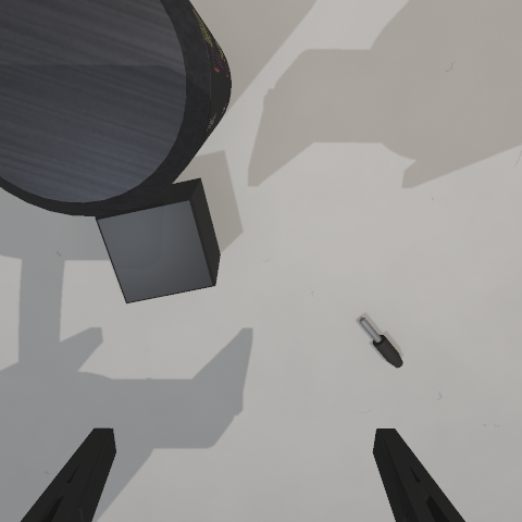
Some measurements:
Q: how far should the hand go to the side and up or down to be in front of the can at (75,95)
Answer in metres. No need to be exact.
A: left: 0.03 metres, up: 0.08 metres
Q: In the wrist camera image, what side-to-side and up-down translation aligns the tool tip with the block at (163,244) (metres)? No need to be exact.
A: left: 0.04 metres, up: 0.02 metres
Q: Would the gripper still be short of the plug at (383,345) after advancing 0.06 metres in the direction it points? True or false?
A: true
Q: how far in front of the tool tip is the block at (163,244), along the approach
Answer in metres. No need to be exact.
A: 0.09 metres
